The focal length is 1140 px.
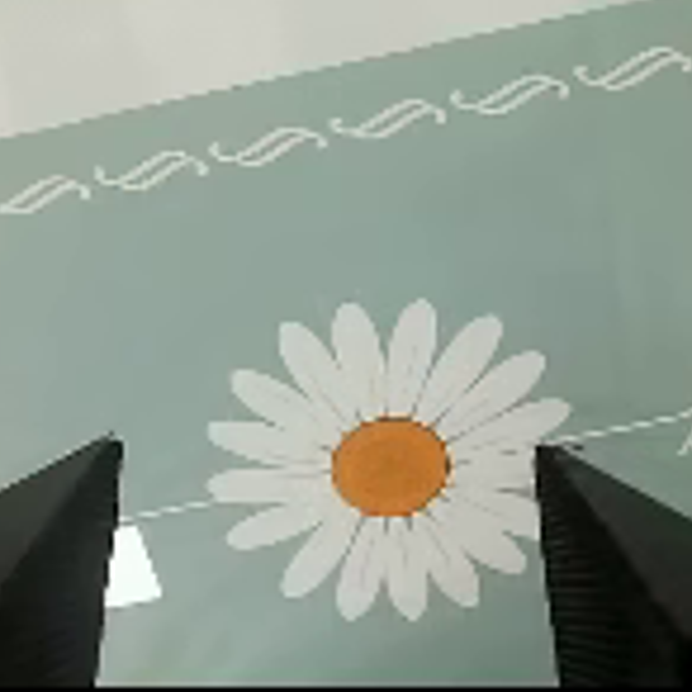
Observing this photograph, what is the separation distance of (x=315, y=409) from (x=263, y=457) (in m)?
0.024

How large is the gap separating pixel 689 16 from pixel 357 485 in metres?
0.174

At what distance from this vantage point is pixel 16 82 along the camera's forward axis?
1.023 ft

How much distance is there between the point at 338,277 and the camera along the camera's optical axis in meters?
0.339

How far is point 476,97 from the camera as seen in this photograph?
31.6 centimetres

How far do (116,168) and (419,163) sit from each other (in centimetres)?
8.7

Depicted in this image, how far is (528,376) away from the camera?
355 mm

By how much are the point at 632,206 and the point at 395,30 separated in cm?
8.6

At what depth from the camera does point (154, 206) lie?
328mm

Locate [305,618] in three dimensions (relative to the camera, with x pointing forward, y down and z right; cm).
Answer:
(39.4, 9.4, -1.4)

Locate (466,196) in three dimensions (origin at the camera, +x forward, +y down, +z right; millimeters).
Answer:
(329, -43, 35)

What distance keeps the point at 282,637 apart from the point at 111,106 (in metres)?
0.192

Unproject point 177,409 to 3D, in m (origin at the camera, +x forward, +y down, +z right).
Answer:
(0.358, 0.020, -0.053)

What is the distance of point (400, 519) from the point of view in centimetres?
37.7

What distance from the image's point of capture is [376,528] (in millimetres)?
378

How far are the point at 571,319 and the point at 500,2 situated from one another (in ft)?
0.323

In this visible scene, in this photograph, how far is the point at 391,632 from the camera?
0.398m

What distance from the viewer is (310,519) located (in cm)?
37.7
